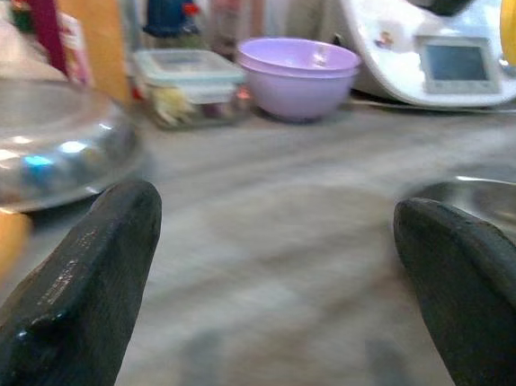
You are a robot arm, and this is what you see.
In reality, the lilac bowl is 120 millimeters wide.
